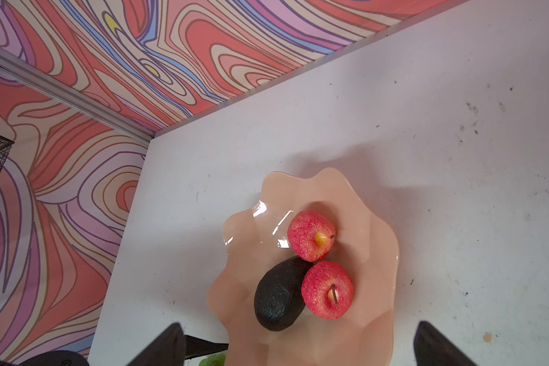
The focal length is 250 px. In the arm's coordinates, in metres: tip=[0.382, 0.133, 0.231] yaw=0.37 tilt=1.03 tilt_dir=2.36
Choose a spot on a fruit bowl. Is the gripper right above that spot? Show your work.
Fruit bowl: pixel (303, 363)
Where the gripper would land: (396, 323)
Error right in the picture: about -0.115 m
Error up in the picture: about -0.039 m
Picture right, in the arm's axes = (cos(yaw), sin(yaw)) = (cos(0.37), sin(0.37)) = (0.932, 0.362)
Picture up, in the arm's axes = (-sin(yaw), cos(yaw)) = (-0.362, 0.932)
Move = error right * picture right + error up * picture up = -0.115 * (0.932, 0.362) + (-0.039) * (-0.362, 0.932) = (-0.093, -0.078) m
Goal = tip + move = (0.382, 0.133) + (-0.093, -0.078) = (0.289, 0.055) m
Length of the move = sqrt((-0.093)^2 + (-0.078)^2) = 0.121 m
Lined up (within 0.02 m)? 0.121 >= 0.02, so no
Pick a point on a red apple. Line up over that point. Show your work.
Red apple: pixel (327, 288)
Where the gripper would land: (396, 323)
Error right in the picture: about -0.066 m
Error up in the picture: about 0.031 m
Picture right, in the arm's axes = (cos(yaw), sin(yaw)) = (cos(0.37), sin(0.37)) = (0.932, 0.362)
Picture up, in the arm's axes = (-sin(yaw), cos(yaw)) = (-0.362, 0.932)
Move = error right * picture right + error up * picture up = -0.066 * (0.932, 0.362) + 0.031 * (-0.362, 0.932) = (-0.073, 0.005) m
Goal = tip + move = (0.382, 0.133) + (-0.073, 0.005) = (0.309, 0.138) m
Length of the move = sqrt((-0.073)^2 + 0.005^2) = 0.073 m
Lined up before the move (within 0.02 m)? 0.073 >= 0.02, so no
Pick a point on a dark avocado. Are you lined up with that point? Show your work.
Dark avocado: pixel (278, 292)
Where the gripper would land: (396, 323)
Error right in the picture: about -0.128 m
Error up in the picture: about 0.029 m
Picture right, in the arm's axes = (cos(yaw), sin(yaw)) = (cos(0.37), sin(0.37)) = (0.932, 0.362)
Picture up, in the arm's axes = (-sin(yaw), cos(yaw)) = (-0.362, 0.932)
Move = error right * picture right + error up * picture up = -0.128 * (0.932, 0.362) + 0.029 * (-0.362, 0.932) = (-0.130, -0.019) m
Goal = tip + move = (0.382, 0.133) + (-0.130, -0.019) = (0.252, 0.114) m
Length of the move = sqrt((-0.130)^2 + (-0.019)^2) = 0.131 m
Lined up (within 0.02 m)? 0.131 >= 0.02, so no
